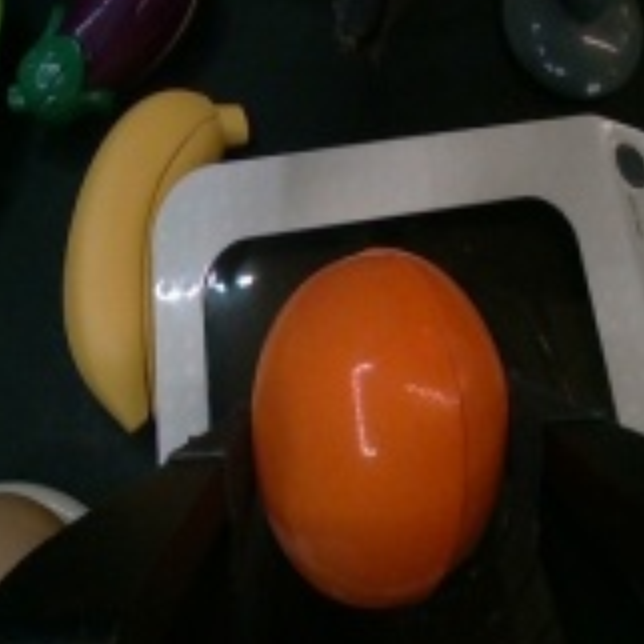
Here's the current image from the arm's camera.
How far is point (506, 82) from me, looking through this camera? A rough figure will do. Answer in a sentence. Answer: Point (506, 82) has a depth from the camera of 22 cm.
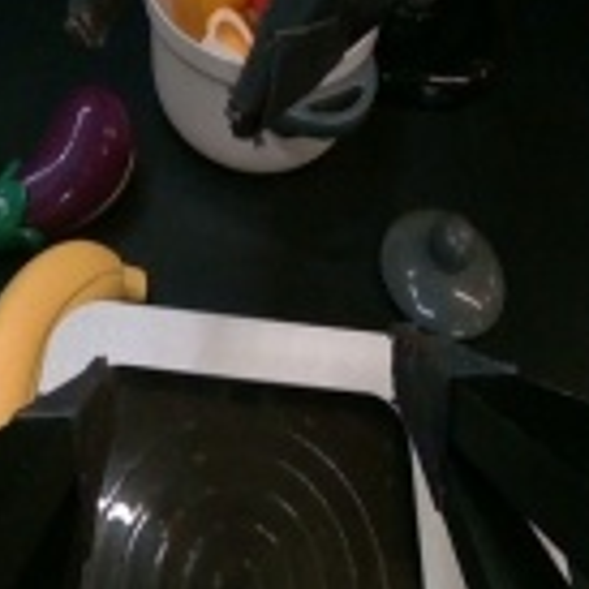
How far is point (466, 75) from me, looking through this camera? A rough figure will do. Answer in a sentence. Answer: Point (466, 75) has a depth from the camera of 33 cm.
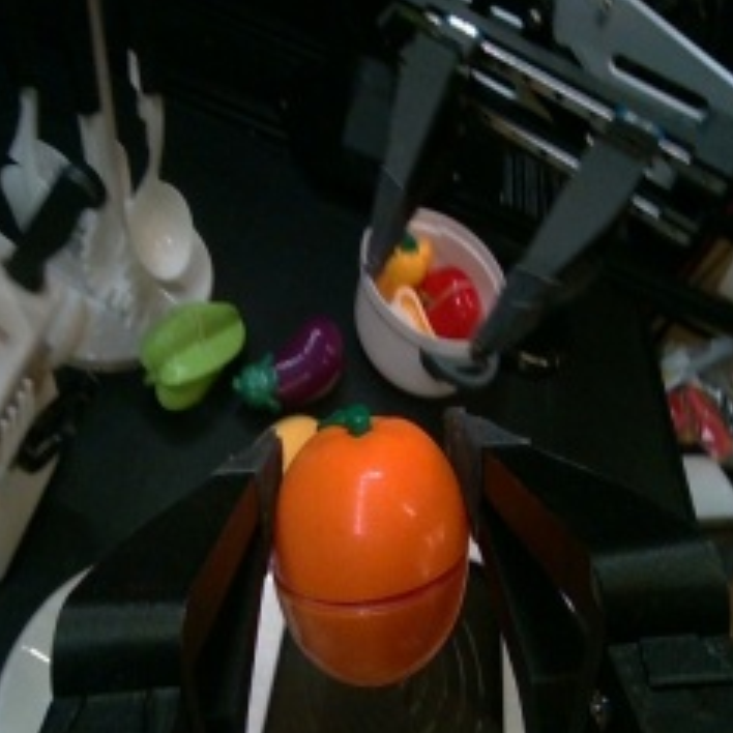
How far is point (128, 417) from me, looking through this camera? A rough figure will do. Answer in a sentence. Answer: Point (128, 417) has a depth from the camera of 28 cm.
